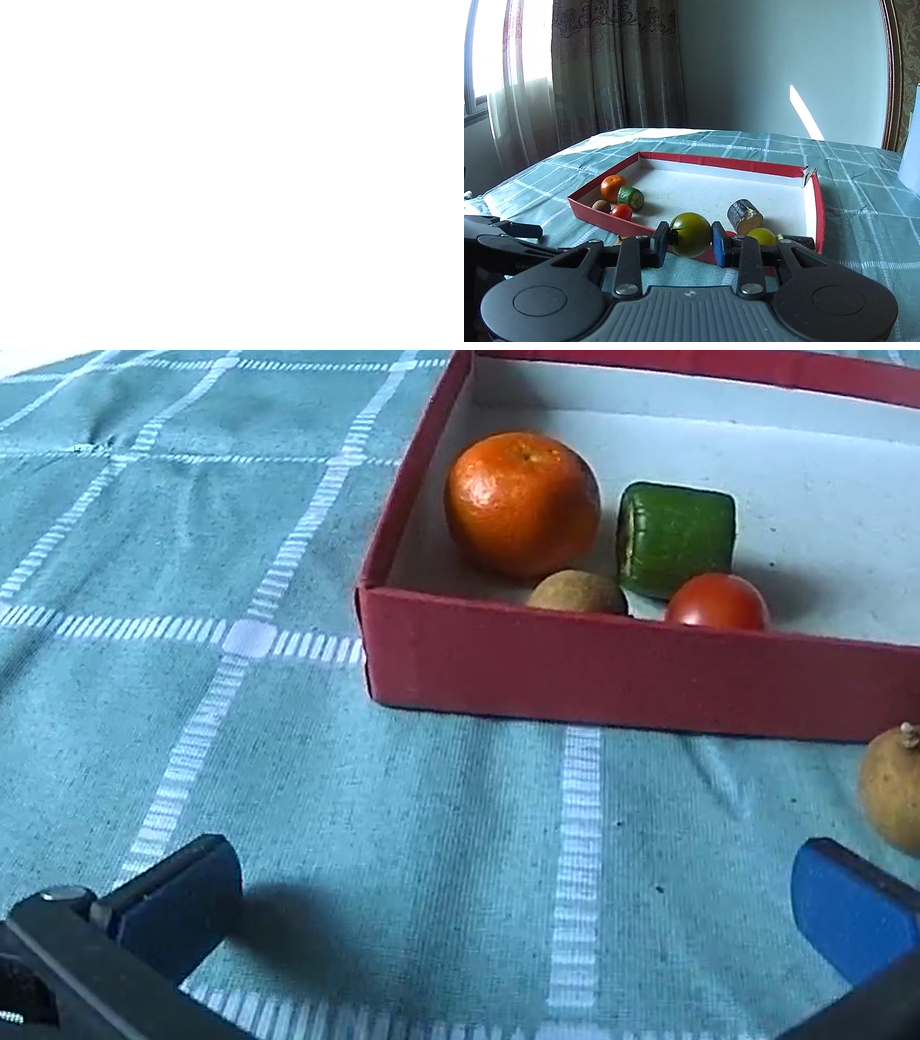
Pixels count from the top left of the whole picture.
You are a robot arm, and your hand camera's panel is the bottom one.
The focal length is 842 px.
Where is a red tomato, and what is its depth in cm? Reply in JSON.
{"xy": [716, 603], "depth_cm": 19.6}
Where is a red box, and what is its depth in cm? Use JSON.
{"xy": [765, 672], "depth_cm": 17.7}
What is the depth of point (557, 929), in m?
0.15
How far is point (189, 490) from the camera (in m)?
0.28
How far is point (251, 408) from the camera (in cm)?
34.0
